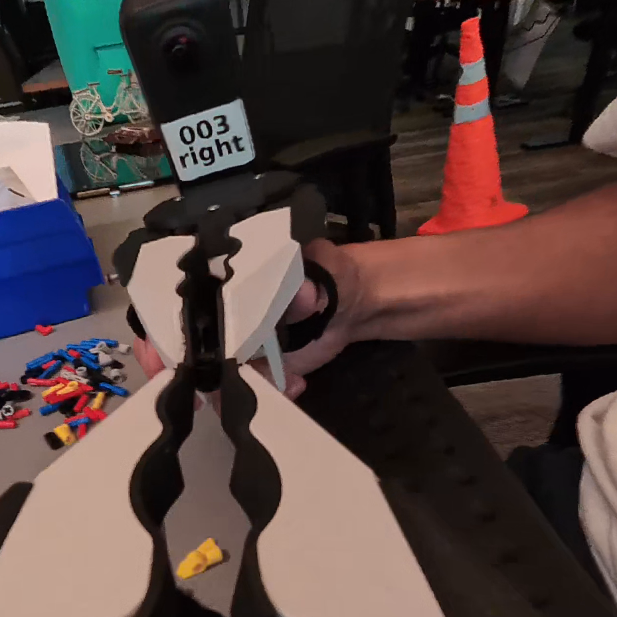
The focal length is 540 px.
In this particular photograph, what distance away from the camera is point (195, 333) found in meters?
0.17

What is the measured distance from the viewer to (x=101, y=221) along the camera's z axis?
0.68 metres

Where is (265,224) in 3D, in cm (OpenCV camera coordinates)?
(-1.9, -3.1, 22.3)

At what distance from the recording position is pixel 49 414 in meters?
0.33

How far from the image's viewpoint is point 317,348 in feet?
1.03

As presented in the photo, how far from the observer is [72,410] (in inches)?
13.06

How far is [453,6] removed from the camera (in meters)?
4.61

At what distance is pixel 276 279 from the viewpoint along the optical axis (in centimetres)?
18.1

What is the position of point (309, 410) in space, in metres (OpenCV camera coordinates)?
(-0.001, 0.059, 0.310)

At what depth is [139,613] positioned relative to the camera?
6.2 centimetres

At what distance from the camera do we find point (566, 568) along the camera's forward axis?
0.686ft
